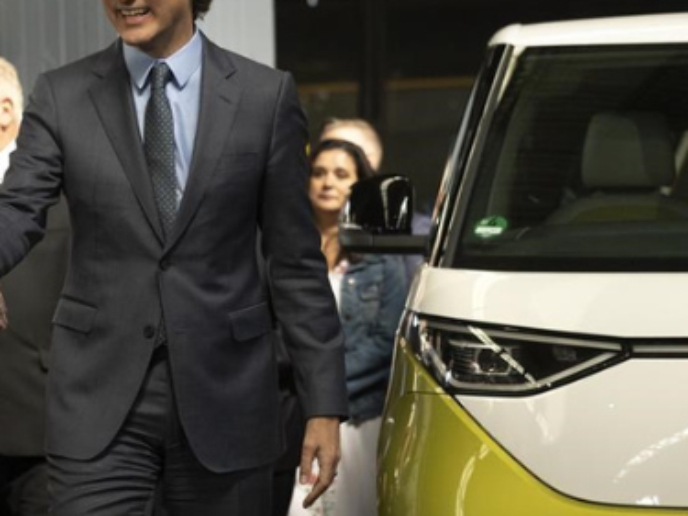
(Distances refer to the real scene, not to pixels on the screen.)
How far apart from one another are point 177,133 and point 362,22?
15.7m

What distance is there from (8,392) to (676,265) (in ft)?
7.67

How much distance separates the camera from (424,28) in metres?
20.4

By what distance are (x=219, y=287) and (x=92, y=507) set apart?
498mm

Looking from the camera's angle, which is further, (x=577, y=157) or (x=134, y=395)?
(x=577, y=157)

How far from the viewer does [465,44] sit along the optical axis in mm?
20093

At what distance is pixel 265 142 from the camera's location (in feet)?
14.4

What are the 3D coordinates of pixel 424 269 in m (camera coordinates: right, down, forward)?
(0.18, 0.02, 4.77)

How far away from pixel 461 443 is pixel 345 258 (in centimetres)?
365

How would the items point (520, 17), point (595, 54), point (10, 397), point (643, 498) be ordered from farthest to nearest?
1. point (520, 17)
2. point (10, 397)
3. point (595, 54)
4. point (643, 498)

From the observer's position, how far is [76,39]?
8664 millimetres

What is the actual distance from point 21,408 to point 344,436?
1.76 meters

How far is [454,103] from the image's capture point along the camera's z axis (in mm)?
19458

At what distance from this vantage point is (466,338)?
431cm

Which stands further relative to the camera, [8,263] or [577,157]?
[577,157]

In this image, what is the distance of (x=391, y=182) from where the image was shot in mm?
5295

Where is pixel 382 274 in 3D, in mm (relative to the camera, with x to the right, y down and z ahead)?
(134, 57, 7543)

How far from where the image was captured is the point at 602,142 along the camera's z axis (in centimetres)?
525

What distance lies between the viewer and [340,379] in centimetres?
453

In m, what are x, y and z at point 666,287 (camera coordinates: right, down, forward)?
(0.63, 0.06, 4.25)

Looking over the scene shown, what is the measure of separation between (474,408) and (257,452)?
0.46m

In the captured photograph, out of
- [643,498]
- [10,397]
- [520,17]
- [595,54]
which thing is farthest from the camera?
[520,17]

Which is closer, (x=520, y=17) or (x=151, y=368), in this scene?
(x=151, y=368)
